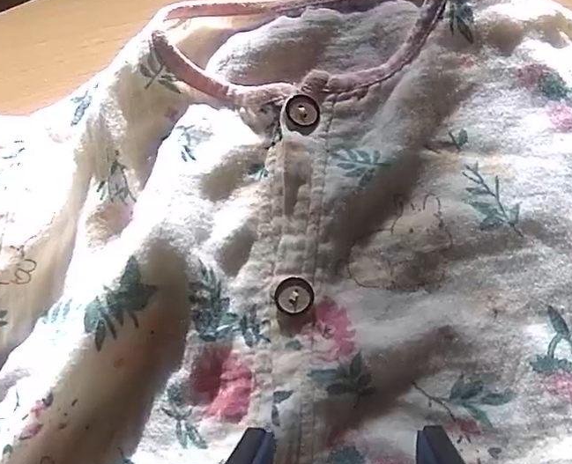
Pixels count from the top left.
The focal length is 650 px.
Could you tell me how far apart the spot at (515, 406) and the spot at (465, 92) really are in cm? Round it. It comes to 13cm.
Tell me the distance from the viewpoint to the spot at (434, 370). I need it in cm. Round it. That's 23cm.
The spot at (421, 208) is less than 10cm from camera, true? No
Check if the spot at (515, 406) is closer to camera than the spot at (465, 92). Yes
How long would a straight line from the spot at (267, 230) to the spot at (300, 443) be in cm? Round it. roughly 8cm
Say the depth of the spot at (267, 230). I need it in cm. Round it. Maybe 26cm.
